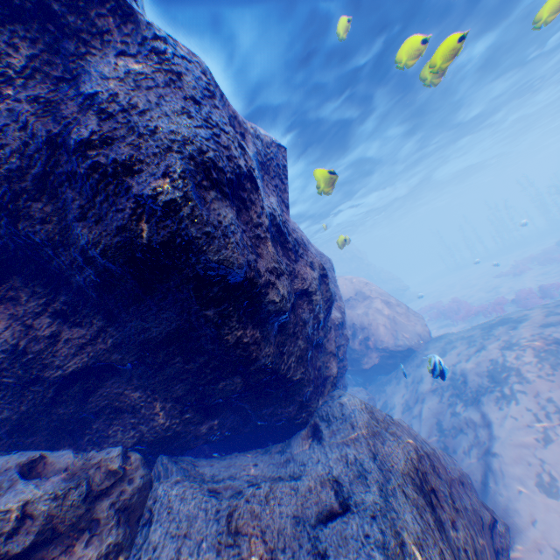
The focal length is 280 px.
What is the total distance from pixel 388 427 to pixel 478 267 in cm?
4285

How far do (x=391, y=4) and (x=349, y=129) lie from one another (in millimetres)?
5863

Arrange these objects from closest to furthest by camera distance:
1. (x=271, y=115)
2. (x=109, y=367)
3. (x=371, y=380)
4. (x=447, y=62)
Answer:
1. (x=109, y=367)
2. (x=447, y=62)
3. (x=271, y=115)
4. (x=371, y=380)

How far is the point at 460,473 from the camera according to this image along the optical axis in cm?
538

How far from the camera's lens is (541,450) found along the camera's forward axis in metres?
5.59

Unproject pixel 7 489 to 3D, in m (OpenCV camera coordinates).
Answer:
(-2.75, 2.11, 2.82)

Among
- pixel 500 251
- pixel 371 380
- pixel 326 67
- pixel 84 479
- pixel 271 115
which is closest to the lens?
pixel 84 479

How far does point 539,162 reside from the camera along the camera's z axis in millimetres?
73875

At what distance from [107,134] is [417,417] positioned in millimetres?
10570

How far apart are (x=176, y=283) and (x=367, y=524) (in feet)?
10.2

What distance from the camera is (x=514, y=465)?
5.77 metres

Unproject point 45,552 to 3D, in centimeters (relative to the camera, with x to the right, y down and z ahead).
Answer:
(-234, 272, 279)

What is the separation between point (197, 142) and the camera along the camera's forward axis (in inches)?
110

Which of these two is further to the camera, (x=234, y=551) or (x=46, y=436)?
(x=46, y=436)

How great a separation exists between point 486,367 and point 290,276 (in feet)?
24.1

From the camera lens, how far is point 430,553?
2.70 metres

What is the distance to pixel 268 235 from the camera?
12.5 feet

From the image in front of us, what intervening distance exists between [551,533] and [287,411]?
488 cm

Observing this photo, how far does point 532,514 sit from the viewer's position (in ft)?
16.6

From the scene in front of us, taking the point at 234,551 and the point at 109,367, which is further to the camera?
the point at 109,367

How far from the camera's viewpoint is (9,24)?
2459 millimetres

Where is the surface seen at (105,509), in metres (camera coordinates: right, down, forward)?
(-1.94, 2.55, 3.11)

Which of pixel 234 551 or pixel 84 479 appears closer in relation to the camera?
pixel 234 551
